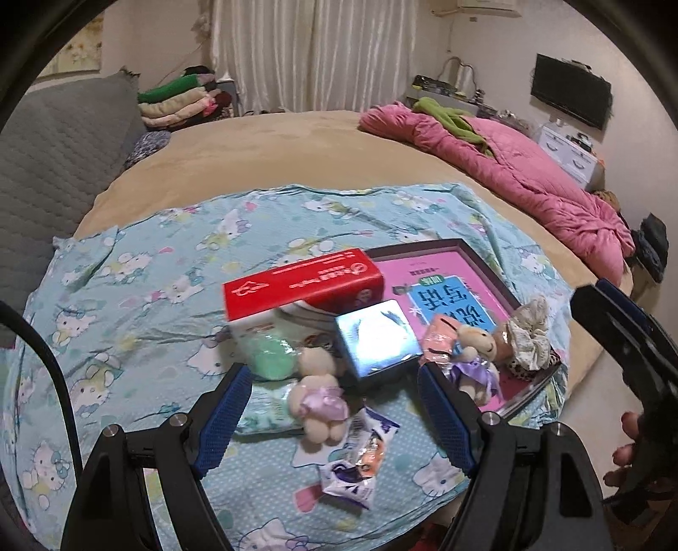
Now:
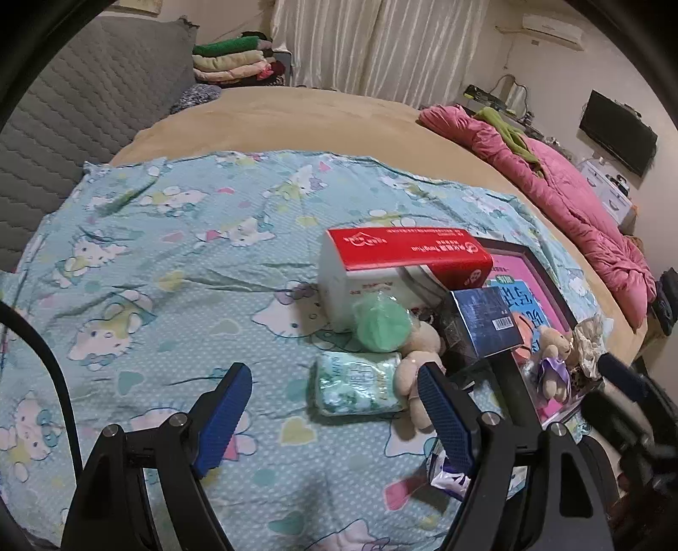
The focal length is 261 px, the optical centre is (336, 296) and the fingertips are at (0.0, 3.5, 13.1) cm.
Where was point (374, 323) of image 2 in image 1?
[260, 360]
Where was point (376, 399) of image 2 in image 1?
[273, 420]
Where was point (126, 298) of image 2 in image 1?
[99, 360]
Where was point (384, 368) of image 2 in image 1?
[279, 394]
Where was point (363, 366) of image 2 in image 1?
[261, 394]
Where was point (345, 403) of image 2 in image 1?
[250, 424]
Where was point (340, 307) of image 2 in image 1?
[243, 347]
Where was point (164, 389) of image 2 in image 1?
[131, 424]
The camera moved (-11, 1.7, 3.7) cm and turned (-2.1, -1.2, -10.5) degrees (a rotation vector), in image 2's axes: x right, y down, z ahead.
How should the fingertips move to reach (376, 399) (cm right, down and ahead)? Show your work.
Match in image 1: (273, 420)
Lens distortion: too large to triangulate
Depth ≈ 20.1 cm
Right of the camera ≈ 3.2 cm
Down from the camera ≈ 8.5 cm
From the fingertips = (right, down, depth) - fingertips = (3.2, 8.5, 20.1) - (0.0, 3.5, 13.1) = (3.2, 5.0, 7.0) cm
Is that point where the fingertips would close? no
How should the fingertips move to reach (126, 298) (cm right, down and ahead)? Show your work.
Match in image 1: (99, 360)
Lens distortion: too large to triangulate
Depth ≈ 21.8 cm
Right of the camera ≈ -23.2 cm
Down from the camera ≈ 0.2 cm
From the fingertips = (right, down, depth) - fingertips = (-23.2, 0.2, 21.8) - (0.0, 3.5, 13.1) = (-23.2, -3.3, 8.7) cm
Is that point where the fingertips would close? no
